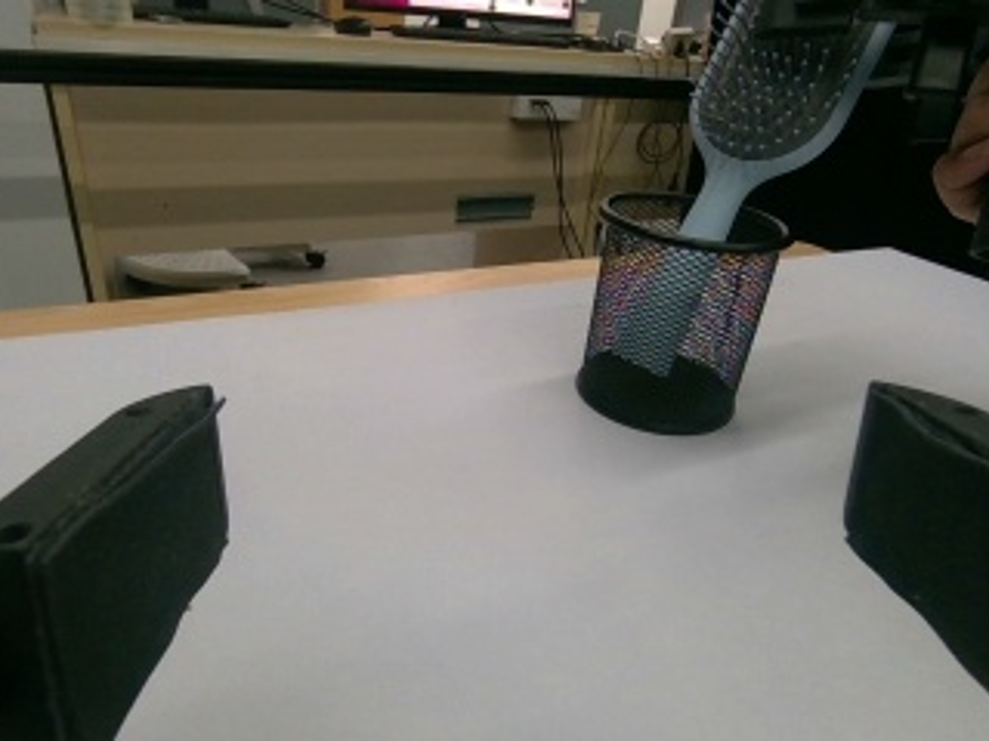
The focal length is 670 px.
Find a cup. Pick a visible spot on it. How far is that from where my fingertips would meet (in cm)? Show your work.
Where the fingertips would meet: at (518, 414), depth ≈ 11.4 cm
Cup: at (681, 285), depth ≈ 29.3 cm
Ahead = object depth − fingertip depth = 29.3 − 11.4 = 17.9 cm
Right of the fingertips ≈ 8.7 cm
Down from the fingertips ≈ -4.5 cm
Total distance = √(ahead² + right² + down²) = √(17.9² + 8.7² + (-4.5)²) = 20.4 cm
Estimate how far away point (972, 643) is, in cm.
7.2
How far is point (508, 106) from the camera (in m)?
1.503
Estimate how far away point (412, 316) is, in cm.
43.1
